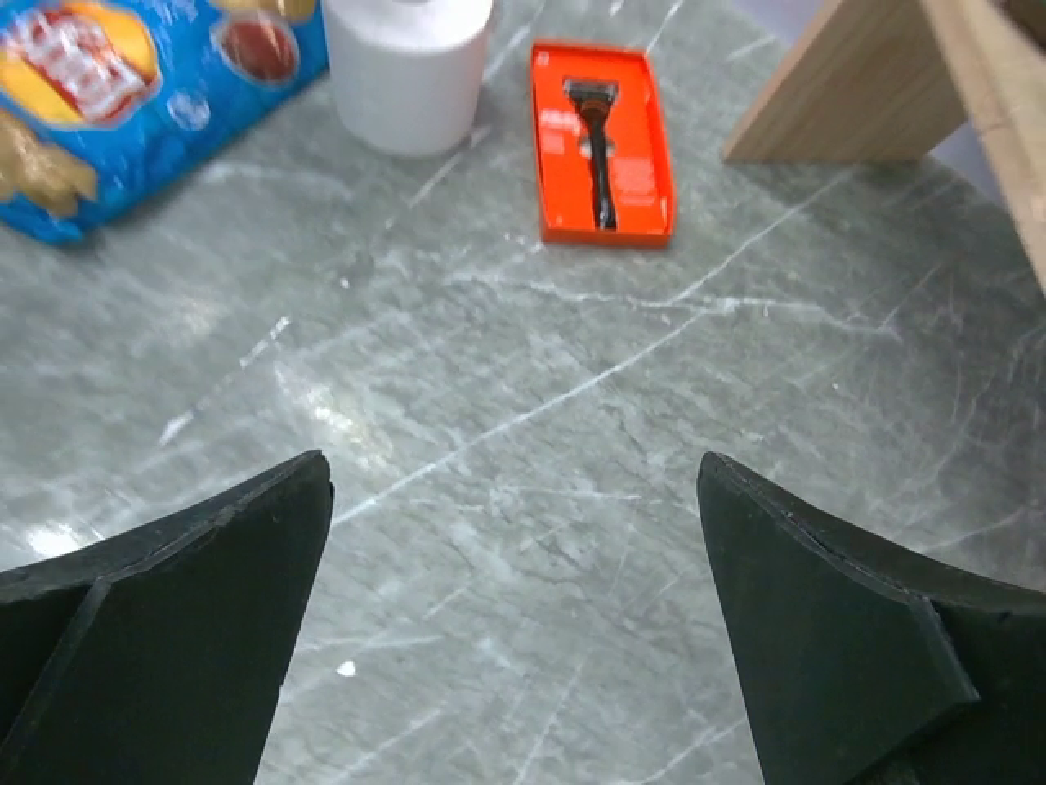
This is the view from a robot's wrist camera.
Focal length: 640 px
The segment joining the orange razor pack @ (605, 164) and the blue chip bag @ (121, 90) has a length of 33.3 cm.
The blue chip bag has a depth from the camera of 41.4 cm.
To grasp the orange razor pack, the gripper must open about 10.2 cm.
